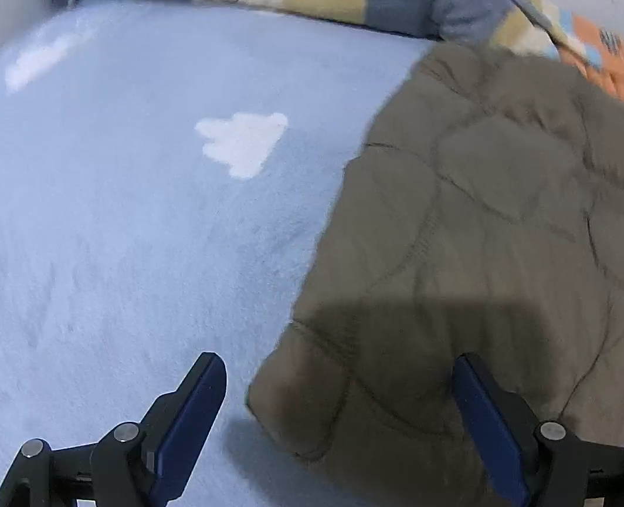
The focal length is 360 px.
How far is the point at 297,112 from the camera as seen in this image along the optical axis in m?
0.30

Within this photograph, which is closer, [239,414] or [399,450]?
[399,450]

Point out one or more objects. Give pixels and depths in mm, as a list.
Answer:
- light blue bed sheet (97, 244): 207 mm
- folded olive-brown quilted jacket (531, 233): 135 mm

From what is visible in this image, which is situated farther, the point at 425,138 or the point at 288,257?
the point at 288,257

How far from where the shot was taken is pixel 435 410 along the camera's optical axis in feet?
0.36

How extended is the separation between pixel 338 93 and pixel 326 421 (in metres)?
0.30

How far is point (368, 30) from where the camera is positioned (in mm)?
421

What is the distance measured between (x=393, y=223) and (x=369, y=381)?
2.44 inches

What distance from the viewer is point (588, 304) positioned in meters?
0.12

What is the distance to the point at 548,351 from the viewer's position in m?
0.11

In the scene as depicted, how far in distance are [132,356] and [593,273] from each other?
23.7 cm

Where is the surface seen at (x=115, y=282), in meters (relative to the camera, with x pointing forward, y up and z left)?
(0.195, -0.017, 0.119)

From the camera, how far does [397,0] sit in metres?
0.37

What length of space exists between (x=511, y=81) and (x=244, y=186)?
0.645 ft

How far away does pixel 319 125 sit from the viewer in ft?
0.96

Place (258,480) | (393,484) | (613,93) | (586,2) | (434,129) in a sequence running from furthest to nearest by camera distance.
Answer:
(586,2), (613,93), (434,129), (258,480), (393,484)

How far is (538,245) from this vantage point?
132 millimetres

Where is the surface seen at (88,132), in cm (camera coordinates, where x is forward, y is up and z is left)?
(26.2, 10.6, 19.9)
